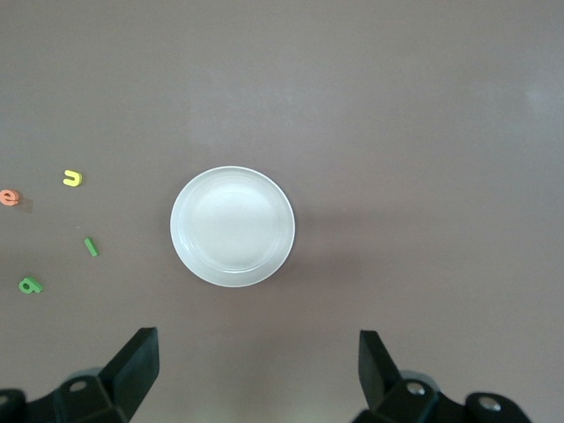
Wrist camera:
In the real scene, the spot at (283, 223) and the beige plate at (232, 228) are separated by 3.4 inches, point to point.
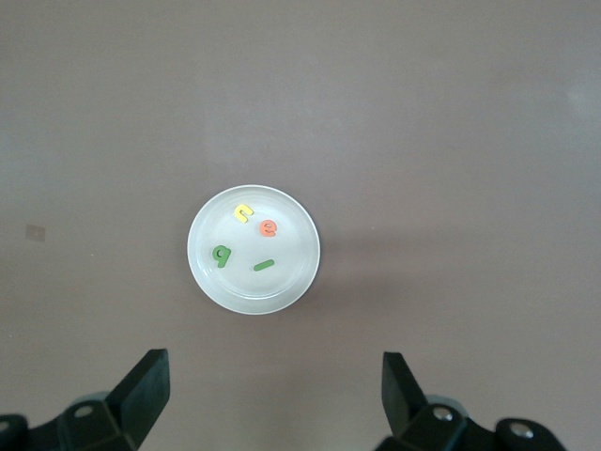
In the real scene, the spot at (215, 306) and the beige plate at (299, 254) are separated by 6.3 inches, point to point.
